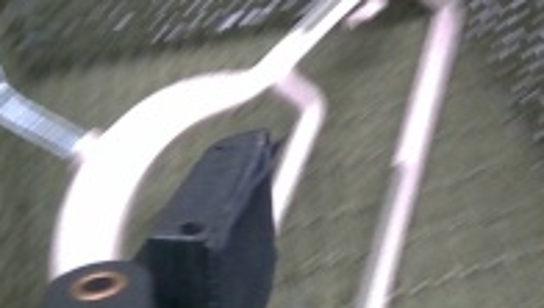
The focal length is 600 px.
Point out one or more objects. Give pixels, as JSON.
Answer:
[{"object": "cream hanger", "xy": [181, 106]}]

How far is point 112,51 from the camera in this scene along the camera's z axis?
0.355 metres

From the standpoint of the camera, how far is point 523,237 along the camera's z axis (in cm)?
27.3

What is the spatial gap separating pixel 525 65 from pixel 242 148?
0.786 feet

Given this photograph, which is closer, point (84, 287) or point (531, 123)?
point (84, 287)

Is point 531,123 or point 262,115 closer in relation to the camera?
point 531,123

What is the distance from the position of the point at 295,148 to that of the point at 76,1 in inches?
5.40

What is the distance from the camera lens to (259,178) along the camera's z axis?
8.9 centimetres

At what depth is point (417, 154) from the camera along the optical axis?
0.301 meters

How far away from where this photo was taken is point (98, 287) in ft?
0.234

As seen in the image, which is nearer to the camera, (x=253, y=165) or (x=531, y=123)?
(x=253, y=165)

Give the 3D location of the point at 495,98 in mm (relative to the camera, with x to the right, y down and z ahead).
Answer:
(125, -31, 322)

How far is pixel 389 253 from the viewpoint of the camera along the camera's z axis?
27.2cm

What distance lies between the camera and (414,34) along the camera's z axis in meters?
0.356

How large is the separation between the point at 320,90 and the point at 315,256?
0.100 m

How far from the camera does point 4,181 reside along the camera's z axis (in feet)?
0.935

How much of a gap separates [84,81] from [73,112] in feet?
0.071

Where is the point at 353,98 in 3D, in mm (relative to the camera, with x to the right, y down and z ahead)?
(46, -31, 330)
